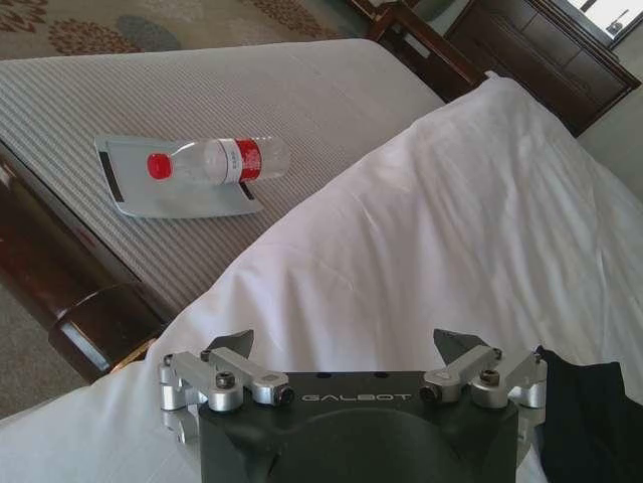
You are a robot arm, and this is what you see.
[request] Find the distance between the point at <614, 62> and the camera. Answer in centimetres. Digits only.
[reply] 236.1
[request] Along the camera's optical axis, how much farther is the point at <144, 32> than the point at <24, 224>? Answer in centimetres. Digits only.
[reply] 128.9
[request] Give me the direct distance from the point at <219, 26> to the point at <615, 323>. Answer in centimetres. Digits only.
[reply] 199.3
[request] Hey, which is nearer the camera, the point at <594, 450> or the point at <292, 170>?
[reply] point at <594, 450>
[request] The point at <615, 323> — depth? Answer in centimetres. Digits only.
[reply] 57.6
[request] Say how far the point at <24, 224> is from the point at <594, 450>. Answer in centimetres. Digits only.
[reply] 46.1
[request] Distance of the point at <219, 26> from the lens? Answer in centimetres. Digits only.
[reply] 189.2
